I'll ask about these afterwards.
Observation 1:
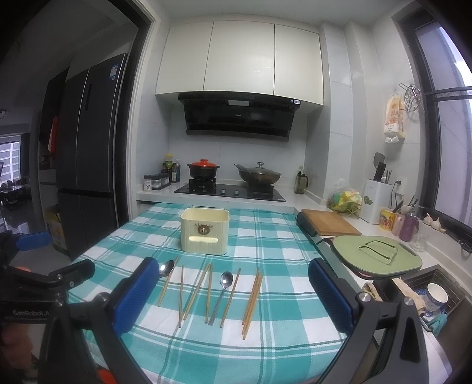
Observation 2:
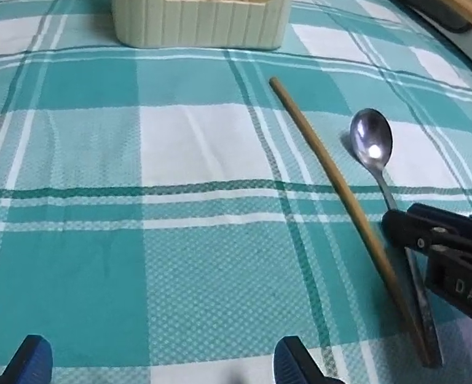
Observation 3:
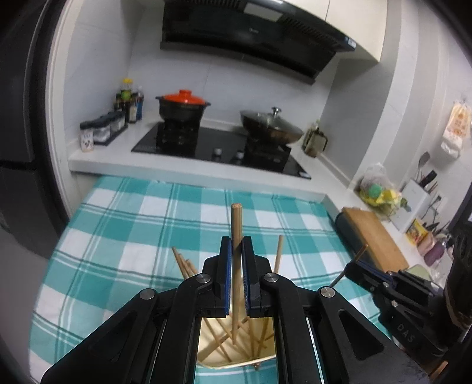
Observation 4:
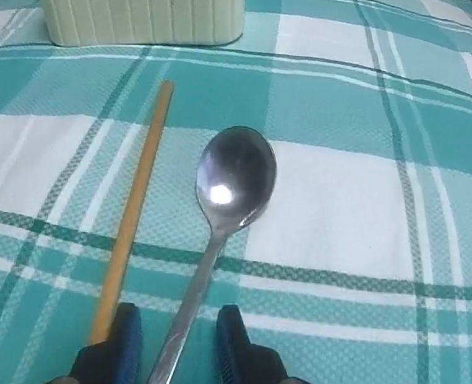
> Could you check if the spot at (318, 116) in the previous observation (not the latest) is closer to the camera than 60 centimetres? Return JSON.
{"estimate": false}
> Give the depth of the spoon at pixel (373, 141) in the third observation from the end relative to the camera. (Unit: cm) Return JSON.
{"estimate_cm": 25.1}
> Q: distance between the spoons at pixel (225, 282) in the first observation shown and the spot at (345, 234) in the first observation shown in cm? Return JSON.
{"estimate_cm": 51.9}
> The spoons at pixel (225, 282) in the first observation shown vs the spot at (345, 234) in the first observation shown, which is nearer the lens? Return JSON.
{"estimate": "spoons at pixel (225, 282) in the first observation shown"}
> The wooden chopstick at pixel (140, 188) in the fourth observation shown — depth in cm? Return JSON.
{"estimate_cm": 17.0}
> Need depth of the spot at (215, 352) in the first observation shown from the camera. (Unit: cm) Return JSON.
{"estimate_cm": 24.5}
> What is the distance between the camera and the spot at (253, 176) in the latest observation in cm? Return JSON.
{"estimate_cm": 15.8}
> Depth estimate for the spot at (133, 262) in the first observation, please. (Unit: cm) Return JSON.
{"estimate_cm": 48.7}
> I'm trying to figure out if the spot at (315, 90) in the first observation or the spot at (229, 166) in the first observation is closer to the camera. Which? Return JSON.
{"estimate": "spot at (315, 90) in the first observation"}
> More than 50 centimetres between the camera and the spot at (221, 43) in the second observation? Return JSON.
{"estimate": false}
